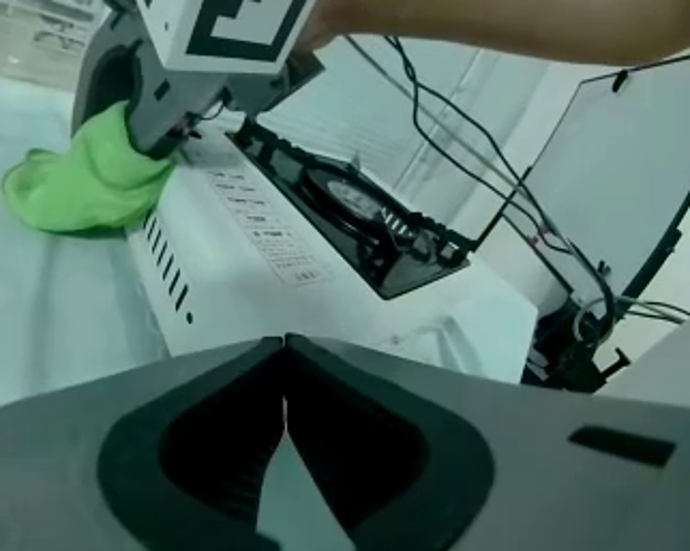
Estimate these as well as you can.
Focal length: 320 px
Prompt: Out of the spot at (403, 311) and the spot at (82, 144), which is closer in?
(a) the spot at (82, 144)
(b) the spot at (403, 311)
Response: (a) the spot at (82, 144)

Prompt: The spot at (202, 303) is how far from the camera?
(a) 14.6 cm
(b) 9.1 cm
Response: (a) 14.6 cm

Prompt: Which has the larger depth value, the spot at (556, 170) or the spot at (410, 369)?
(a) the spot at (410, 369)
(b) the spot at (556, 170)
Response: (b) the spot at (556, 170)

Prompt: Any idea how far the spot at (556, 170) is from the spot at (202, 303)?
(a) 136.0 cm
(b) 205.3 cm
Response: (b) 205.3 cm

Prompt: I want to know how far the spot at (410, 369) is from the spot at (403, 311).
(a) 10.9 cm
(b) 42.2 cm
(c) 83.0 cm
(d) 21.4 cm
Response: (a) 10.9 cm

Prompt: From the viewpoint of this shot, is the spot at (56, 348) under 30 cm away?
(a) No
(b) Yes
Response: (b) Yes

